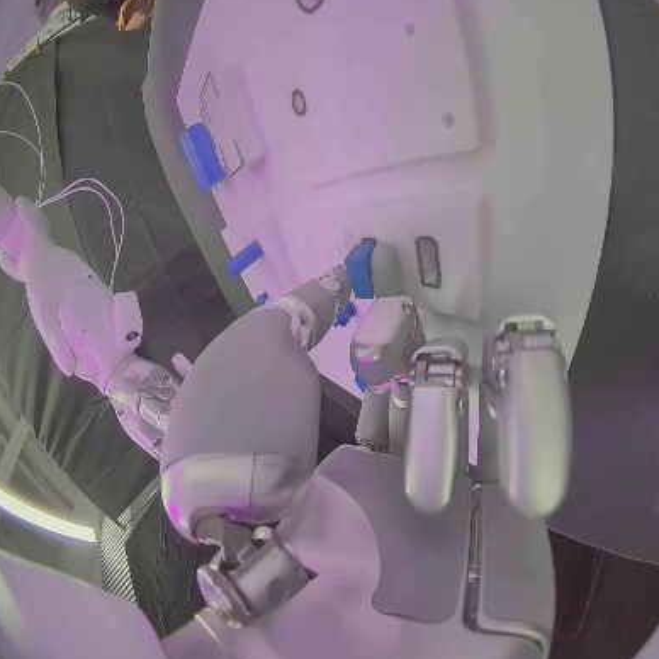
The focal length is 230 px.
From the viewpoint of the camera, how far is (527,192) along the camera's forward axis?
59 millimetres

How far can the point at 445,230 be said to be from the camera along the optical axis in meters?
0.09

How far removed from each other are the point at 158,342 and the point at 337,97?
1.14 meters

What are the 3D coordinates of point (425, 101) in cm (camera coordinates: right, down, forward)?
(3.4, -6.7, 6.4)

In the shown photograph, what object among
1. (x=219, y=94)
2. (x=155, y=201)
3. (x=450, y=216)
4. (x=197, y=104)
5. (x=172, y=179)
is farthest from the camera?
(x=155, y=201)

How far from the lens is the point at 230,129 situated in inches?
5.59

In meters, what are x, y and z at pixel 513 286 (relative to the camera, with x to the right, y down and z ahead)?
(0.082, -0.015, 0.083)

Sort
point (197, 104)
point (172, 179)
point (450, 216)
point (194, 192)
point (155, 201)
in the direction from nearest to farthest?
point (450, 216)
point (197, 104)
point (194, 192)
point (172, 179)
point (155, 201)

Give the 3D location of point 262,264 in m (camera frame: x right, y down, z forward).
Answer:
(-0.076, -0.059, 0.254)

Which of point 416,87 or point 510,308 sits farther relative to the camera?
point 510,308

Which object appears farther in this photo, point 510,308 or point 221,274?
point 221,274

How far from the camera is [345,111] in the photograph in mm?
89

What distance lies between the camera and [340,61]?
0.248 ft

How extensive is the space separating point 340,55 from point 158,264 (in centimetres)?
108.0

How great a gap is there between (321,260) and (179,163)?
39.9cm

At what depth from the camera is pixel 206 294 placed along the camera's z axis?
1071 mm

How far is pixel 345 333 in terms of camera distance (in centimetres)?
23.4

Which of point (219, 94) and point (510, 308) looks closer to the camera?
point (510, 308)

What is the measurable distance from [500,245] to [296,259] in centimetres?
16.9

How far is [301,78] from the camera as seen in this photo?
94 millimetres

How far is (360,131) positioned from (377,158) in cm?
1.3

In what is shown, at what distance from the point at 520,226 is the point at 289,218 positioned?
0.16 metres

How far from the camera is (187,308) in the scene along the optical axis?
1.00 meters
